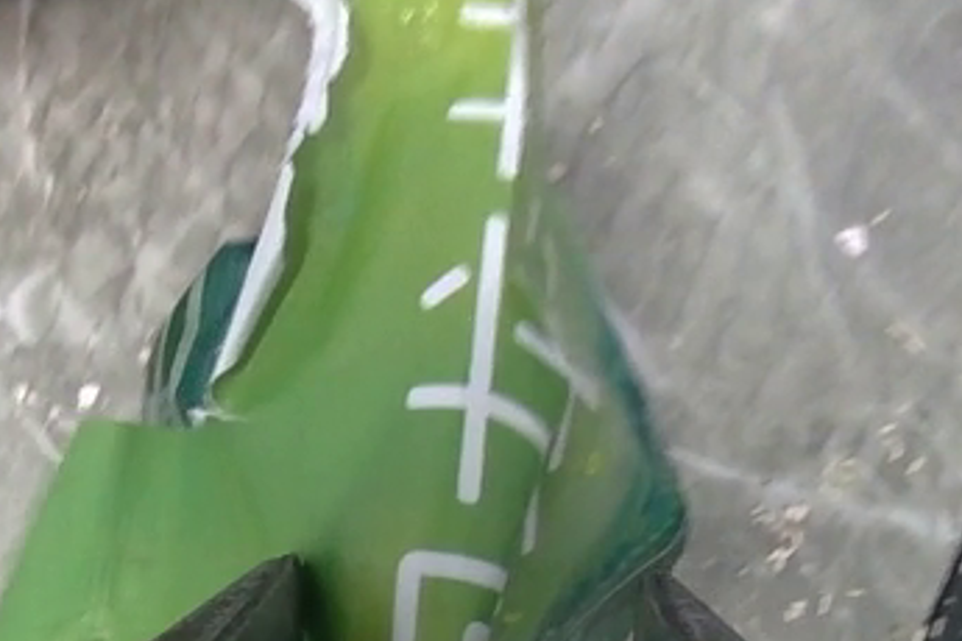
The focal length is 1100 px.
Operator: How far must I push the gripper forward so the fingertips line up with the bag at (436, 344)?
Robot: Roughly 2.4 centimetres.
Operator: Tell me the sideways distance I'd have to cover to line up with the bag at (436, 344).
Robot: Left: 0.5 centimetres.
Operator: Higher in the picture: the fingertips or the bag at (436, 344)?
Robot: The bag at (436, 344).
